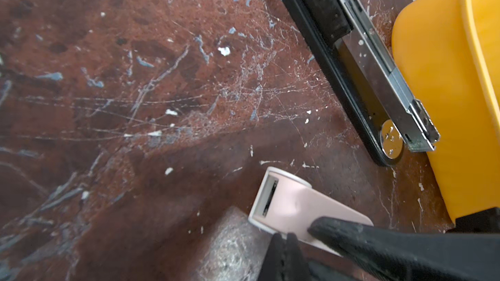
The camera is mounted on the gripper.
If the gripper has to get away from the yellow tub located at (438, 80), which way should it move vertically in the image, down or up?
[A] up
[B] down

B

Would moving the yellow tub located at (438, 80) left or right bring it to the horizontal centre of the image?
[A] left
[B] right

A

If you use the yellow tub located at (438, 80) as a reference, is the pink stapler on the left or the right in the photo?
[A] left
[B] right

A

